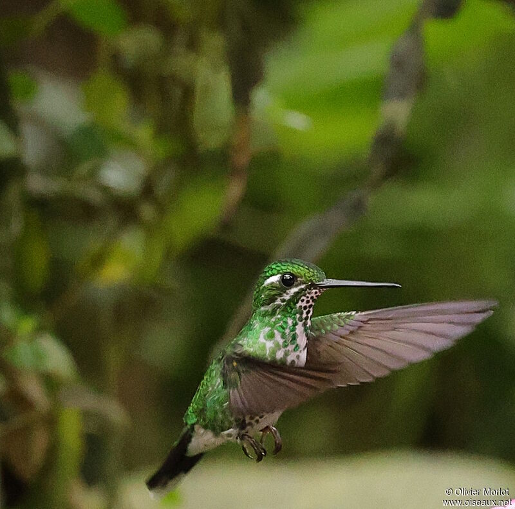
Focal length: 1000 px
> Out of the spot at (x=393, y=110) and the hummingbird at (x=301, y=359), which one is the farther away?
spot at (x=393, y=110)
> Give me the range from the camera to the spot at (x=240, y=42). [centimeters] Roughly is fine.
35
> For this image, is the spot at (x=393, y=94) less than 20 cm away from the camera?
Nope
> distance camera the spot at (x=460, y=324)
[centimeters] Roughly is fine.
23
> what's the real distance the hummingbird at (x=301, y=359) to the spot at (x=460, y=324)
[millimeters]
38
